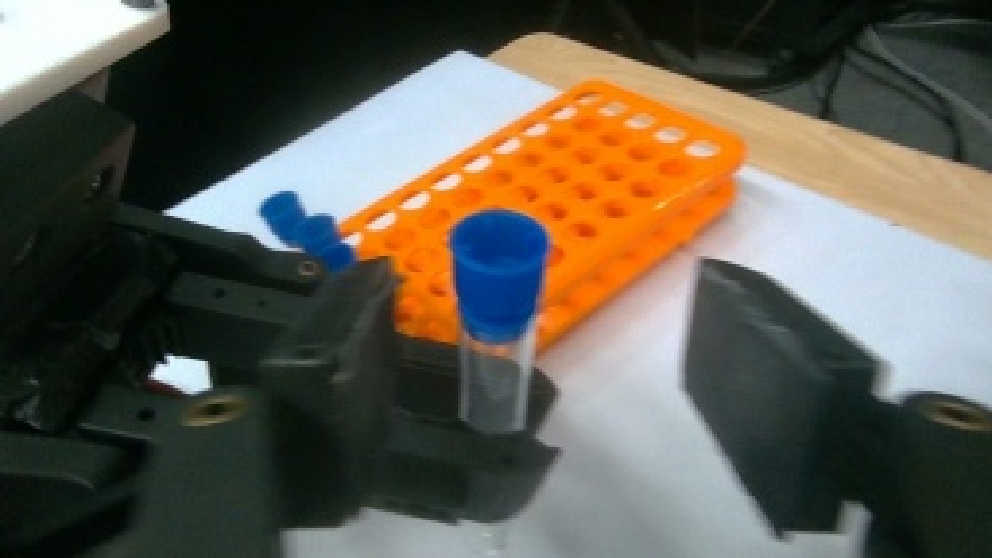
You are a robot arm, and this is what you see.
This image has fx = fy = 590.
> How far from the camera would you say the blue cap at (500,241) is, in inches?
3.7 in.
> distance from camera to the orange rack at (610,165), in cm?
32.3 cm.
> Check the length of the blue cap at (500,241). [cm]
2.1 cm.
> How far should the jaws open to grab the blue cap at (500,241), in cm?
1.4 cm.
